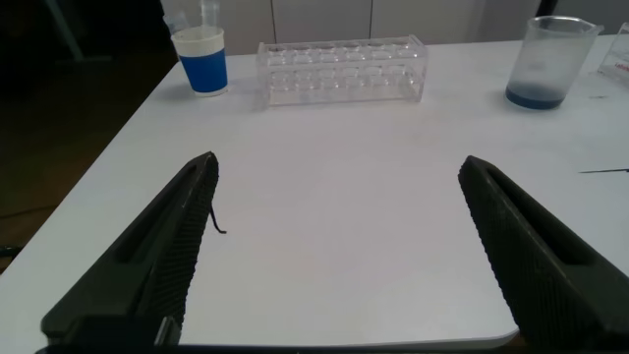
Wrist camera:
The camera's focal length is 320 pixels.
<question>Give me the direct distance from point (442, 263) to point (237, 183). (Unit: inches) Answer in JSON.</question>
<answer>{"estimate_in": 8.6}</answer>
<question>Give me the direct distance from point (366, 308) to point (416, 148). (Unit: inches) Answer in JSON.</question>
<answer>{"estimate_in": 8.5}</answer>
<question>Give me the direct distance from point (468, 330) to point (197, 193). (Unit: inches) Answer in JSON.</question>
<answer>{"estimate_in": 8.4}</answer>
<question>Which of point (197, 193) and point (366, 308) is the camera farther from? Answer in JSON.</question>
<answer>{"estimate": "point (366, 308)"}</answer>
